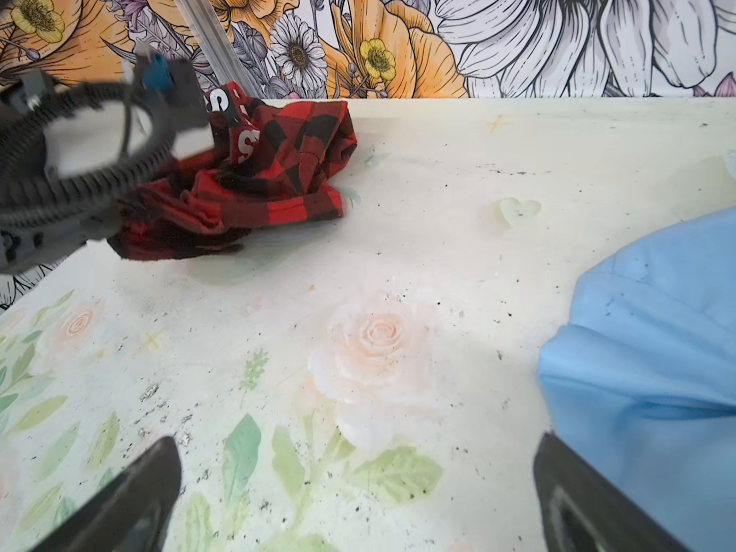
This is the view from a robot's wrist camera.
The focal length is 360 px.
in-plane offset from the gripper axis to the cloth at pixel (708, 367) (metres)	right by 0.168, down by 0.034
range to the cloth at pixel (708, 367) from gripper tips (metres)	0.183
